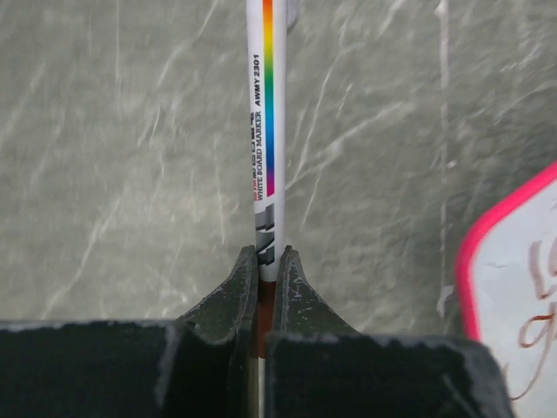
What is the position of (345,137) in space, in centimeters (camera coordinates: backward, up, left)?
(-35.7, 6.8, -6.4)

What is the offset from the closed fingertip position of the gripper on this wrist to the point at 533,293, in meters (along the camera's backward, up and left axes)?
(-0.060, -0.031, -0.148)

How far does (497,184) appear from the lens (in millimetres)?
374

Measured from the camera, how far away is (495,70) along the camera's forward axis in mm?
383

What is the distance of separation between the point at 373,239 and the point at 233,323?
295mm

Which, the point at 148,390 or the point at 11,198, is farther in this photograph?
the point at 11,198

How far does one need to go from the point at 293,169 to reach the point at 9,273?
0.254 m

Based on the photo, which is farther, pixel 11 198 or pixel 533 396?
pixel 11 198

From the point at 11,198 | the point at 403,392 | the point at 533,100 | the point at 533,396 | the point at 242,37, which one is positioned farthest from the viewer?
the point at 533,100

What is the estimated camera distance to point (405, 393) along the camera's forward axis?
0.031 metres

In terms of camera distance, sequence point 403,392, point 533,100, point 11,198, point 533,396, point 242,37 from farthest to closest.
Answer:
1. point 533,100
2. point 242,37
3. point 11,198
4. point 533,396
5. point 403,392

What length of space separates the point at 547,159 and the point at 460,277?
0.298 meters

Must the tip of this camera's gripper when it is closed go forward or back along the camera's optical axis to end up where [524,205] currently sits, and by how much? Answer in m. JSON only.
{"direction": "forward", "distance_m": 0.023}

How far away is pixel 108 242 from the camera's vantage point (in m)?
0.324

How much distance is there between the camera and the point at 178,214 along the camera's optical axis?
33.3 cm

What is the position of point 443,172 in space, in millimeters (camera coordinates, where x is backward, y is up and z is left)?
(-367, 36, -164)

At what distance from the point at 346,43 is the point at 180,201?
22.0 cm

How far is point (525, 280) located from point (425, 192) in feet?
0.566

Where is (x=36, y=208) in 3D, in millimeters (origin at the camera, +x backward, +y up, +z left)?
(-319, 0, 201)

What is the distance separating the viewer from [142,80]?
0.336 meters

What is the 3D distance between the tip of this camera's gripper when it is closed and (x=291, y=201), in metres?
0.199

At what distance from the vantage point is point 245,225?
0.339 m

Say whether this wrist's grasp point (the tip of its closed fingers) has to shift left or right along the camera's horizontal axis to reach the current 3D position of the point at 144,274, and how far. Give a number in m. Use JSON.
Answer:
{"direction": "left", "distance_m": 0.114}

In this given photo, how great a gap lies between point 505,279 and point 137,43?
33.9 centimetres

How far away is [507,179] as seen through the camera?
14.81 inches

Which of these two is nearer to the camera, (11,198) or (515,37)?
(11,198)

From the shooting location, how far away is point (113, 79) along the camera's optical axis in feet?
1.094
